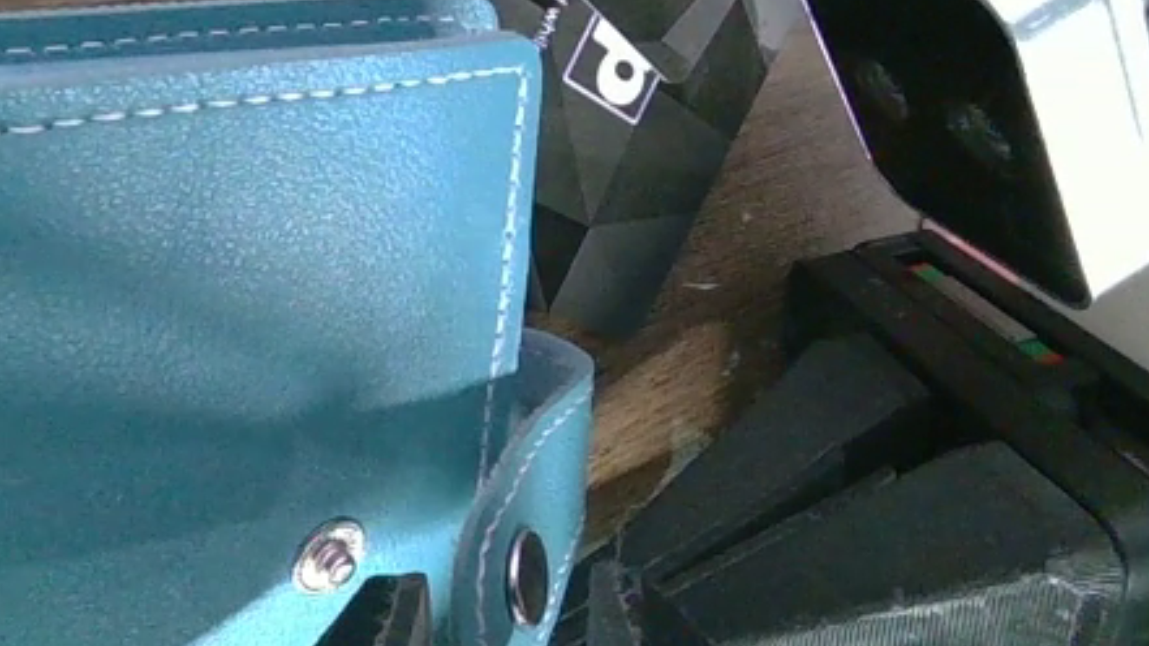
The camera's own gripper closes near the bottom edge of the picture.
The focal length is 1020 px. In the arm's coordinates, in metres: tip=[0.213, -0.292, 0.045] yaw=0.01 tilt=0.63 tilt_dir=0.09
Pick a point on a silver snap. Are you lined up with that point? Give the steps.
Silver snap: at (329, 561)
Spot straight below the gripper: (416, 538)
Offset right in the image ≈ -0.009 m
Offset up in the image ≈ 0.000 m
Image right, in the arm's axes = (cos(yaw), sin(yaw)) = (cos(0.01), sin(0.01)) = (1.000, 0.010)
Image up, in the arm's axes = (-sin(yaw), cos(yaw)) = (-0.010, 1.000)
Move = offset right * image right + offset up * image up = -0.009 * (1.000, 0.010) + 0.000 * (-0.010, 1.000) = (-0.009, 0.000) m
Goal = tip + move = (0.213, -0.292) + (-0.009, 0.000) = (0.204, -0.292) m
Distance to move = sqrt((-0.009)^2 + 0.000^2) = 0.009 m
Lined up (within 0.02 m)? 0.009 < 0.02, so yes
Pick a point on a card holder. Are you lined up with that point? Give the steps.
Card holder: at (69, 308)
Spot straight below the gripper: (416, 538)
Offset right in the image ≈ -0.030 m
Offset up in the image ≈ 0.035 m
Image right, in the arm's axes = (cos(yaw), sin(yaw)) = (cos(0.01), sin(0.01)) = (1.000, 0.010)
Image up, in the arm's axes = (-sin(yaw), cos(yaw)) = (-0.010, 1.000)
Move = offset right * image right + offset up * image up = -0.030 * (1.000, 0.010) + 0.035 * (-0.010, 1.000) = (-0.030, 0.035) m
Goal = tip + move = (0.213, -0.292) + (-0.030, 0.035) = (0.183, -0.257) m
Distance to move = sqrt((-0.030)^2 + 0.035^2) = 0.046 m
Lined up (within 0.02 m)? 0.046 >= 0.02, so no
